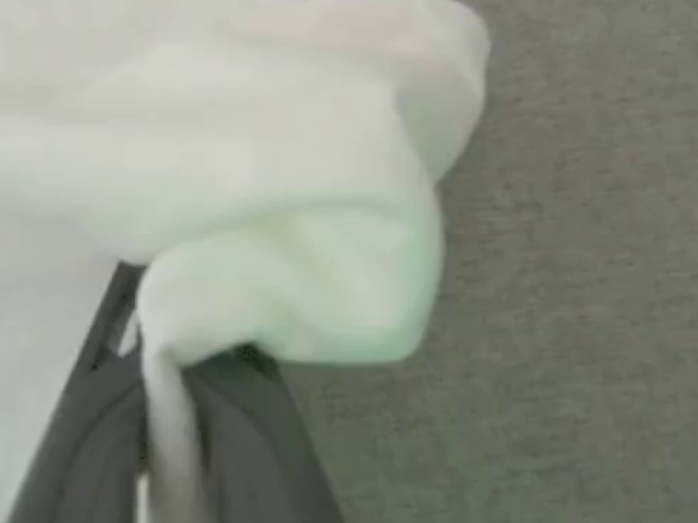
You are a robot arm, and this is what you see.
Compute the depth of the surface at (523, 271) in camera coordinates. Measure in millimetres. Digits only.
150

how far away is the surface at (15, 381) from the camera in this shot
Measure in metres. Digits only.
0.118

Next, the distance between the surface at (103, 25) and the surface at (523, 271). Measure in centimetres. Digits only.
10.0

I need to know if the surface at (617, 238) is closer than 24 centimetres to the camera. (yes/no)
yes

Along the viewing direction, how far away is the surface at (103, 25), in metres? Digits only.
0.143

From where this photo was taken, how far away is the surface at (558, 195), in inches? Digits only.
6.2

